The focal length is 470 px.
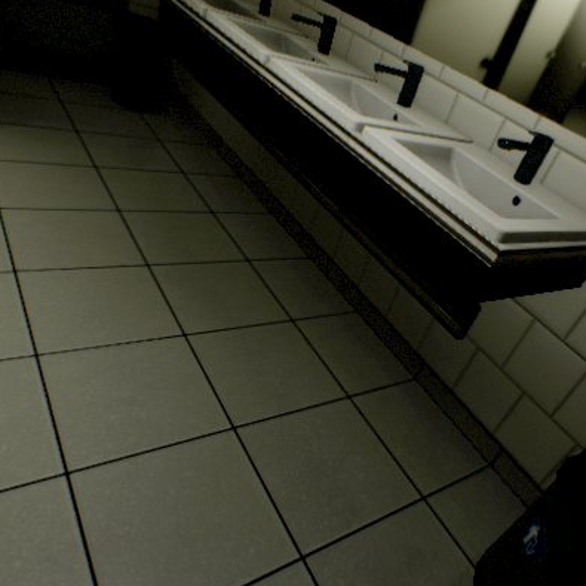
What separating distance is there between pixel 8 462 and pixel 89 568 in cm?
40

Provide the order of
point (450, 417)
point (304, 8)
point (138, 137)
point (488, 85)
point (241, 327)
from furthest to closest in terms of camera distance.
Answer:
point (138, 137)
point (304, 8)
point (241, 327)
point (450, 417)
point (488, 85)

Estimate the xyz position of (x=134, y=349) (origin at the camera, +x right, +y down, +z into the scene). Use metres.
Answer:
(-0.58, 0.22, 1.86)

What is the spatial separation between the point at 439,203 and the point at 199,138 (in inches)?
117

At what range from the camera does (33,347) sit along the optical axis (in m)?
1.76

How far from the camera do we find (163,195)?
2.93m

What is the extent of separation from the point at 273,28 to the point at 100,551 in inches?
90.9

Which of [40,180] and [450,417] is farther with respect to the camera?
[40,180]

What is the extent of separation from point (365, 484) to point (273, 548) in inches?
15.6

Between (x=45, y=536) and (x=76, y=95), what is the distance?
11.2 feet

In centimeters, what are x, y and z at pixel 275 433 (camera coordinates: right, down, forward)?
(-6, 50, 167)

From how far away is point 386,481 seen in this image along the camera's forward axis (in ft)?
5.22

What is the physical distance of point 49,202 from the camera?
2.56 meters

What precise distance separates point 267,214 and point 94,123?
138 cm

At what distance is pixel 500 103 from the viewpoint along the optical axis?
1.65 meters

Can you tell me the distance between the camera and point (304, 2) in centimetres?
262

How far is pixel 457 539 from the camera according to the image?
146cm

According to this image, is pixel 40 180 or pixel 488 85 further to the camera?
pixel 40 180

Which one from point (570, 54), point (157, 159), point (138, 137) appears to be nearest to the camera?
point (570, 54)

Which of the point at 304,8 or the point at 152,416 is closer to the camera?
the point at 152,416

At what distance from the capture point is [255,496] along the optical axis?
145 centimetres

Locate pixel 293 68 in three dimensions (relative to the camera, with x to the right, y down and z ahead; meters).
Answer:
(0.02, -0.79, 1.81)

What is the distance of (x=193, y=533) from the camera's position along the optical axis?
1.32 m
